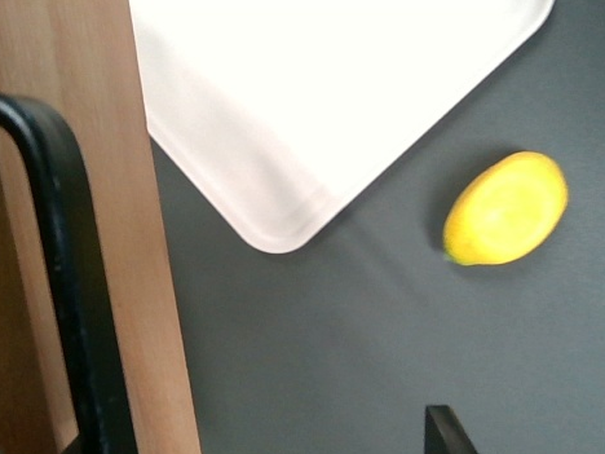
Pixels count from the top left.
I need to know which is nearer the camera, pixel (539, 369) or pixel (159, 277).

pixel (159, 277)

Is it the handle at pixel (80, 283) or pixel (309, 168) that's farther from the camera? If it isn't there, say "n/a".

pixel (309, 168)

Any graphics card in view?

nope

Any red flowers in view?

nope

